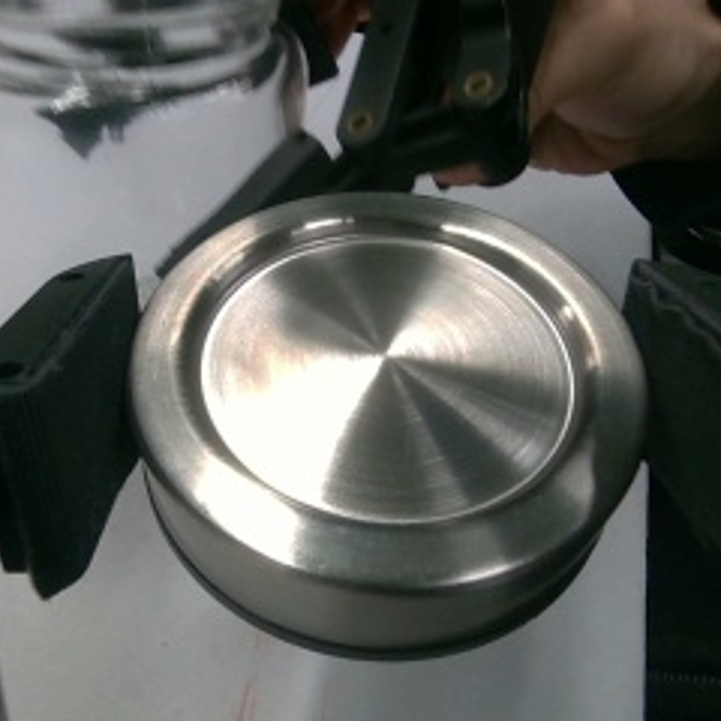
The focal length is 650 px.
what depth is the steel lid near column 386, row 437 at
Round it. ~9 cm.
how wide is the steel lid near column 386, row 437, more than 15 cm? Nope.
